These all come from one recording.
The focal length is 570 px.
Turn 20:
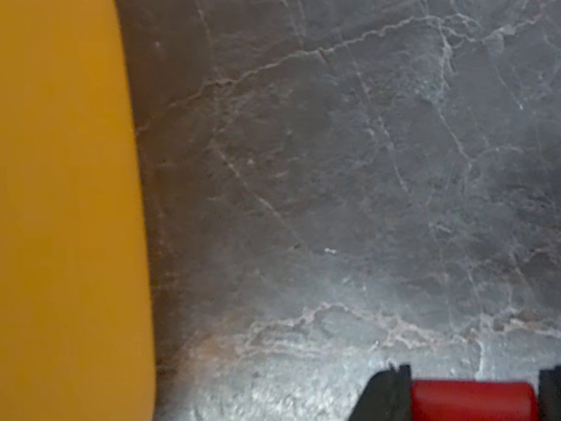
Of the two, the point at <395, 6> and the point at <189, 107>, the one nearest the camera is the point at <395, 6>.
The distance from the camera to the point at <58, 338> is 0.107 metres.
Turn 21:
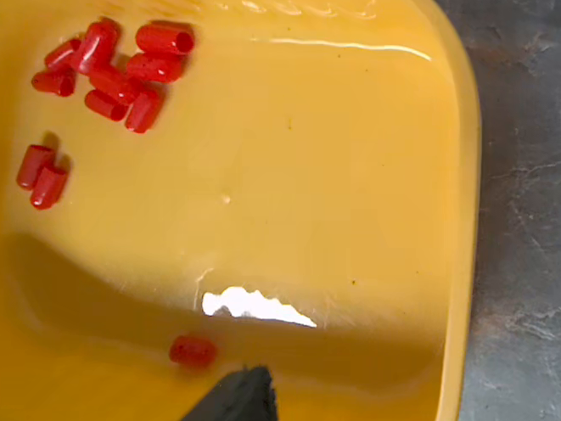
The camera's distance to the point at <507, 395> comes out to 0.219 metres.
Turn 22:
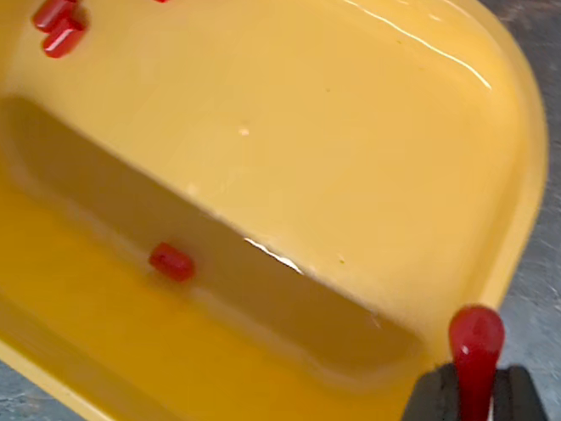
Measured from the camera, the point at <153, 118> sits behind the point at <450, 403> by 0.191 metres.
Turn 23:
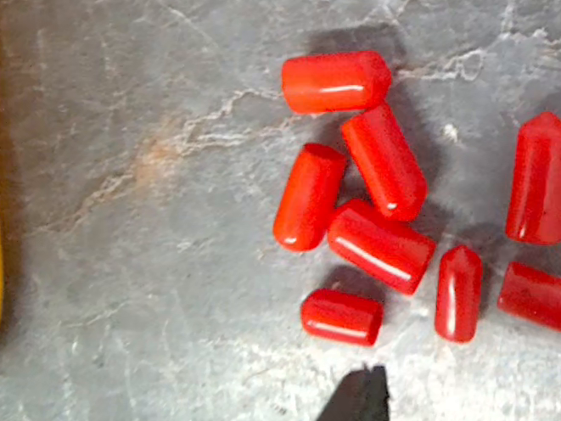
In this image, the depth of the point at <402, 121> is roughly 0.127 metres.
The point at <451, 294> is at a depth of 0.122 metres.
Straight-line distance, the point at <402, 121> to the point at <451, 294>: 0.037 metres.
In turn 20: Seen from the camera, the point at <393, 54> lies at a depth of 0.119 metres.
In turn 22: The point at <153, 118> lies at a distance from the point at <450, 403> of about 0.216 metres.
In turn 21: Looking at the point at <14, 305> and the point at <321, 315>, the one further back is the point at <14, 305>.
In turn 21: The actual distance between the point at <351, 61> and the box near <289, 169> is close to 0.050 metres.
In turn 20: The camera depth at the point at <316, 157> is 0.130 metres.
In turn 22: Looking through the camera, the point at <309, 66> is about 0.243 metres away.
